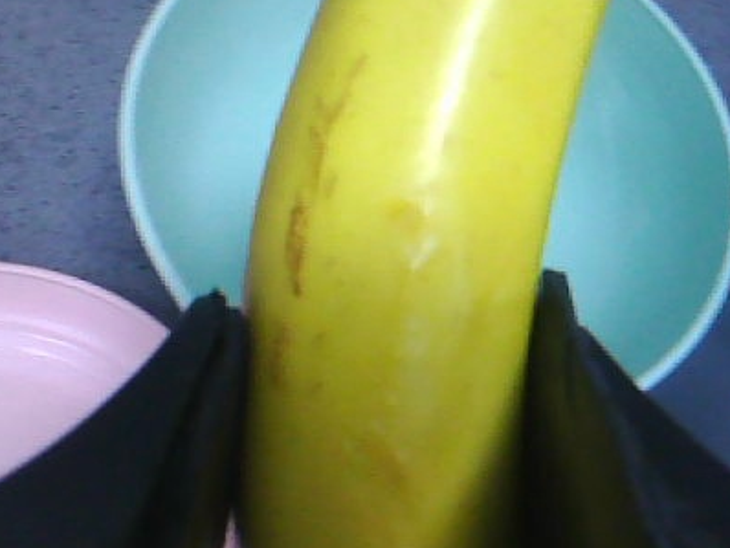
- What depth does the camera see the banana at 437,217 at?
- 104 millimeters
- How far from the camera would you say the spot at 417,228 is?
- 104 millimeters
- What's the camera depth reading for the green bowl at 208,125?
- 321 millimeters
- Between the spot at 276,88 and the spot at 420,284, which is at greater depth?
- the spot at 276,88
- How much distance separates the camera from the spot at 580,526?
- 97 millimeters
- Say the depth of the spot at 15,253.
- 337 millimeters
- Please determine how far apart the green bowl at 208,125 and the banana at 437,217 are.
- 231 millimeters
